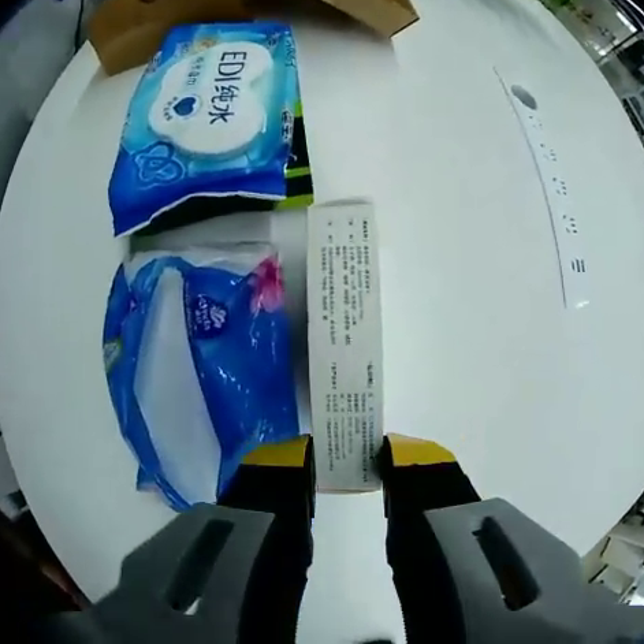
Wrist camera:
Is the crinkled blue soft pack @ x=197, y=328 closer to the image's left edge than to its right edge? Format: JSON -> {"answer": "yes"}
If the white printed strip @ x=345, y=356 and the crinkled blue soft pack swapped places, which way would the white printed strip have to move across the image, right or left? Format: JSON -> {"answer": "left"}
